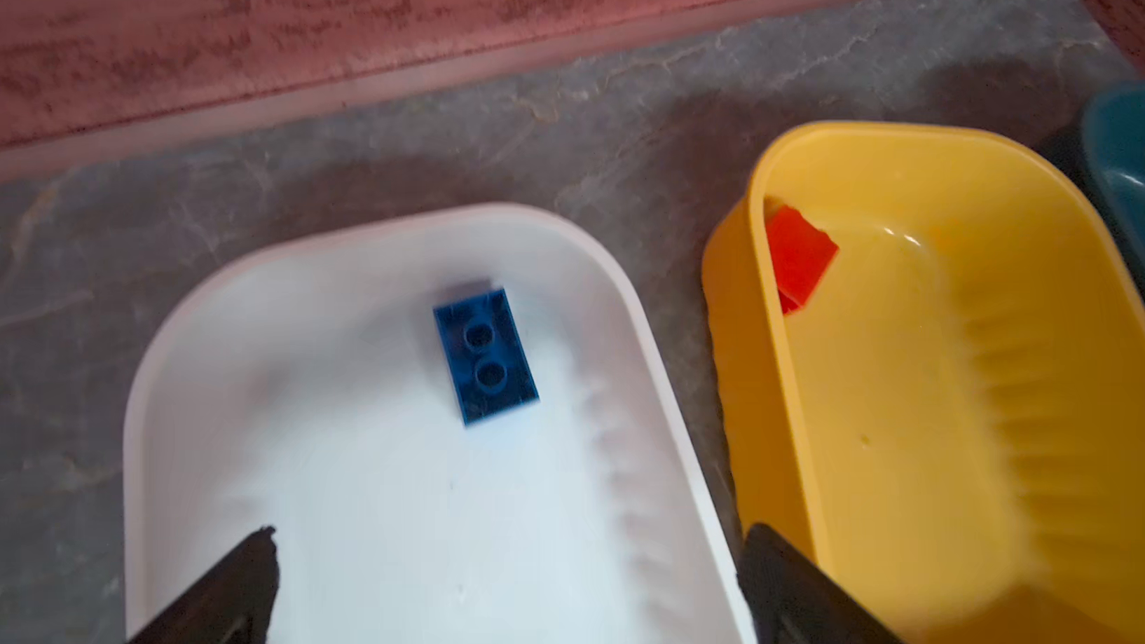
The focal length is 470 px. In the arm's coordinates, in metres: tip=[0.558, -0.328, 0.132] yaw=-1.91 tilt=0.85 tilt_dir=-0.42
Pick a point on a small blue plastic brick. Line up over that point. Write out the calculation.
Small blue plastic brick: at (488, 367)
Spot straight below the gripper: (479, 522)
Gap right in the picture ≈ 0.002 m
Gap up in the picture ≈ 0.056 m
Picture right, in the arm's axes = (cos(yaw), sin(yaw)) = (cos(-1.91), sin(-1.91)) = (-0.333, -0.943)
Picture up, in the arm's axes = (-sin(yaw), cos(yaw)) = (0.943, -0.333)
Move = gap right · picture right + gap up · picture up = 0.002 · (-0.333, -0.943) + 0.056 · (0.943, -0.333) = (0.052, -0.021) m
Target = tip + move = (0.558, -0.328) + (0.052, -0.021) = (0.610, -0.349) m
Distance to move = √(0.052² + (-0.021)²) = 0.056 m
Lined up before moving (within 0.02 m)? 0.056 ≥ 0.02, so no
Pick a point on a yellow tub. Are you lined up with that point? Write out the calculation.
Yellow tub: at (956, 417)
Spot straight below the gripper: (479, 522)
Gap right in the picture ≈ 0.235 m
Gap up in the picture ≈ 0.041 m
Picture right, in the arm's axes = (cos(yaw), sin(yaw)) = (cos(-1.91), sin(-1.91)) = (-0.333, -0.943)
Picture up, in the arm's axes = (-sin(yaw), cos(yaw)) = (0.943, -0.333)
Move = gap right · picture right + gap up · picture up = 0.235 · (-0.333, -0.943) + 0.041 · (0.943, -0.333) = (-0.040, -0.235) m
Target = tip + move = (0.558, -0.328) + (-0.040, -0.235) = (0.518, -0.563) m
Distance to move = √((-0.040)² + (-0.235)²) = 0.238 m
Lined up (within 0.02 m)? 0.238 ≥ 0.02, so no
